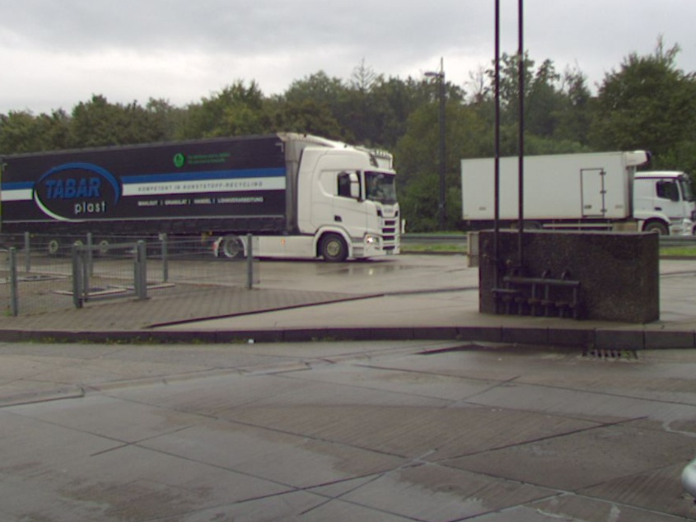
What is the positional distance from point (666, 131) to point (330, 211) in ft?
79.4

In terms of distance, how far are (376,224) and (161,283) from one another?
44.0 ft

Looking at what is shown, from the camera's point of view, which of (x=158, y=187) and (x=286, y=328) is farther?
(x=158, y=187)

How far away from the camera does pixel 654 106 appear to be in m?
42.4

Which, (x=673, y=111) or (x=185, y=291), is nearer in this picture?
(x=185, y=291)

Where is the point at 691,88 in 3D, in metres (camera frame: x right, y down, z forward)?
(18.14, -8.89, 43.69)

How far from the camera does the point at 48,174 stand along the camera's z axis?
30821mm

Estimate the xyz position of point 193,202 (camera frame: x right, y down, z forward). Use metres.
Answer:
(-5.29, -1.94, 27.69)

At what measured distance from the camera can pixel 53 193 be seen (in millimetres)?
30848

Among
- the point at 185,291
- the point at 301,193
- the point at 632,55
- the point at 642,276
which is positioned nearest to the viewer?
the point at 642,276

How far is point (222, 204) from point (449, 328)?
18.3 m

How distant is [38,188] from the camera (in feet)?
102

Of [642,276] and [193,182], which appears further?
[193,182]

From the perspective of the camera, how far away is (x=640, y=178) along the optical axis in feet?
116

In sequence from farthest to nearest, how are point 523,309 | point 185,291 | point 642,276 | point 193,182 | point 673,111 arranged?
point 673,111 > point 193,182 > point 185,291 > point 523,309 > point 642,276

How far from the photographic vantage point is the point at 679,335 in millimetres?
9089

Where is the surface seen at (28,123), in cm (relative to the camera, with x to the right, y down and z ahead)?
(-2497, -1038, 6267)

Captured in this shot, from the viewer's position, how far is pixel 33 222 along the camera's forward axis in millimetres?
31375

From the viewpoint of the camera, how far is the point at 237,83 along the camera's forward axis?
57.3m

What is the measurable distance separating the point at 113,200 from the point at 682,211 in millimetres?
23110

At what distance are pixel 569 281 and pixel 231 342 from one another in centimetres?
413

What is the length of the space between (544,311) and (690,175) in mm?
33954

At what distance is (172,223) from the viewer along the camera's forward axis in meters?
28.2
